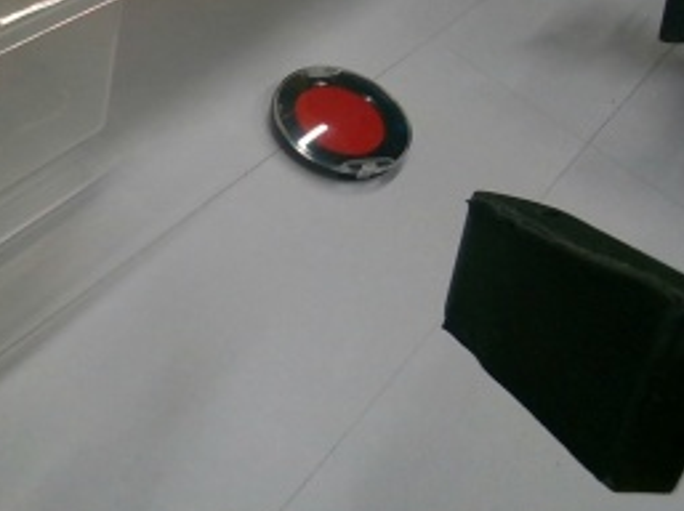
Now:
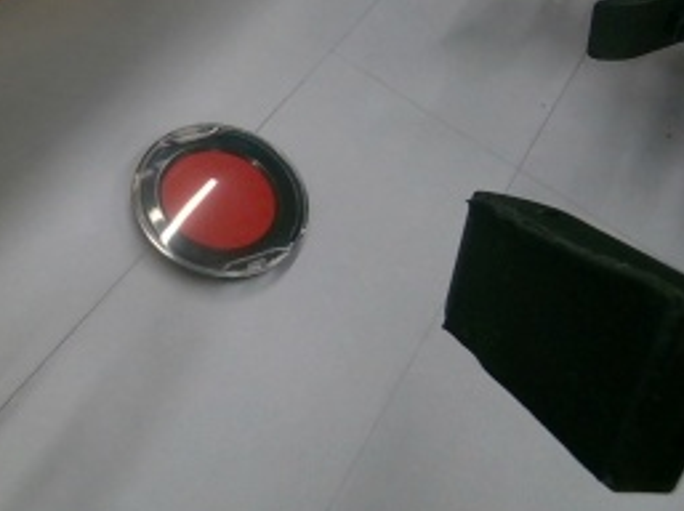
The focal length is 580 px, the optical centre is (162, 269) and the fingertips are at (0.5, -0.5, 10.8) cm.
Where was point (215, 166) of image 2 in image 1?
[337, 97]
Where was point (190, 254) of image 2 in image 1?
[316, 153]
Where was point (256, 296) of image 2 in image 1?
[363, 196]
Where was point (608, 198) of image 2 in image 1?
[669, 176]
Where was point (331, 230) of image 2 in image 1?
[426, 161]
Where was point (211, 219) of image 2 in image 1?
[333, 132]
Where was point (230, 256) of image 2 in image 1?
[348, 158]
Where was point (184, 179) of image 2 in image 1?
[313, 103]
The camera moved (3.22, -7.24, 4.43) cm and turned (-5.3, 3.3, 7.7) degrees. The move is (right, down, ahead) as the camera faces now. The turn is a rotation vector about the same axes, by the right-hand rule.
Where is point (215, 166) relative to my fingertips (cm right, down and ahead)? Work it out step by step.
Match in image 1: (337, 97)
Lens distortion: small
With the camera's turn undone = (337, 97) rotated by (5.3, -3.3, -7.7) degrees = (278, 20)
Parallax in y = 20 - 166 = -146 px
Pixels from centre = 20 - 269 = -249 px
Depth = (focal length * move down - pixels from centre * move ahead) / parallax = (580 * (-7.24) - (-249) * 4.43) / (-146) = (-4199.2 - (-1103.07)) / (-146) = -3096.13 / (-146) = 21.2 cm
Right of the camera = (x - centre x) * depth / focal length = (215 - 162) * 21.2 / 580 = 1.9 cm
Down from the camera = (y - centre y) * depth / focal length = (166 - 269) * 21.2 / 580 = -3.8 cm
Offset = (right, down, depth) - fingertips = (1.9, -3.8, 21.2) - (0.5, -0.5, 10.8) = (1.4, -3.3, 10.4) cm
Between the fingers? no
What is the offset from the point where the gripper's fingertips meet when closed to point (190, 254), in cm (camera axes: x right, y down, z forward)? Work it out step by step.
Match in image 1: (316, 153)
Lens distortion: small
With the camera's turn undone = (316, 153) rotated by (5.3, -3.3, -7.7) degrees = (263, 80)
Parallax in y = 80 - 254 = -174 px
Pixels from centre = 80 - 269 = -189 px
Depth = (focal length * move down - pixels from centre * move ahead) / parallax = (580 * (-7.24) - (-189) * 4.43) / (-174) = (-4199.2 - (-837.27)) / (-174) = -3361.93 / (-174) = 19.3 cm
Right of the camera = (x - centre x) * depth / focal length = (190 - 162) * 19.3 / 580 = 0.9 cm
Down from the camera = (y - centre y) * depth / focal length = (254 - 269) * 19.3 / 580 = -0.5 cm
Offset = (right, down, depth) - fingertips = (0.9, -0.5, 19.3) - (0.5, -0.5, 10.8) = (0.4, 0.0, 8.5) cm
Between the fingers? no
